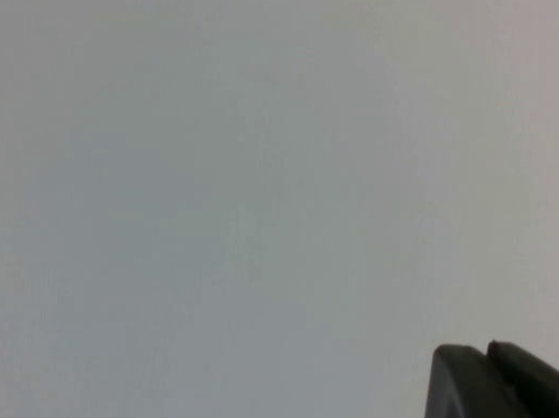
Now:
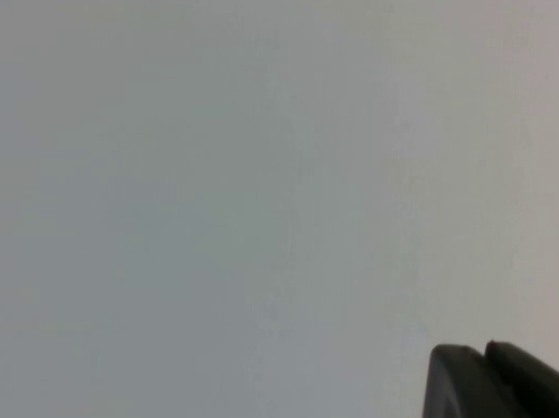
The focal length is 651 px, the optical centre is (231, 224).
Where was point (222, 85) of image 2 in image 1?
[337, 122]
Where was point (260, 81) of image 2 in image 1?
[372, 113]
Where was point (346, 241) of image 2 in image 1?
[487, 254]
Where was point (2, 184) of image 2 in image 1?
[152, 241]
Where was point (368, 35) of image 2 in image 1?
[469, 54]
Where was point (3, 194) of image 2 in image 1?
[154, 249]
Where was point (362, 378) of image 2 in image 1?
hidden
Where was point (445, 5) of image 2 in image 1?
[540, 14]
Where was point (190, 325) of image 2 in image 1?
[341, 358]
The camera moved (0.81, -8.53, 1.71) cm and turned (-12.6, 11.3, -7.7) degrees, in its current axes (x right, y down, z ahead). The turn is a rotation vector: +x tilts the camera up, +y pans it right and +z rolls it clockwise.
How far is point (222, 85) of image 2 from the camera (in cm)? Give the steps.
In image 1: (337, 122)
Lens distortion: small
Corrected for the turn = (337, 122) rotated by (12.6, -11.3, 7.7) degrees = (233, -22)
Parallax in y = -22 − 85 = -107 px
Pixels from centre = -22 − 224 = -246 px
Depth = (focal length × move down − pixels from centre × move ahead) / parallax = (651 × (-8.53) − (-246) × 1.71) / (-107) = (-5553.03 − (-420.66)) / (-107) = -5132.37 / (-107) = 48.0 cm
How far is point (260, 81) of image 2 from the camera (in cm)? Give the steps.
In image 1: (372, 113)
Lens distortion: small
Corrected for the turn = (372, 113) rotated by (12.6, -11.3, 7.7) degrees = (270, -25)
Parallax in y = -25 − 81 = -106 px
Pixels from centre = -25 − 224 = -249 px
Depth = (focal length × move down − pixels from centre × move ahead) / parallax = (651 × (-8.53) − (-249) × 1.71) / (-106) = (-5553.03 − (-425.79)) / (-106) = -5127.24 / (-106) = 48.4 cm
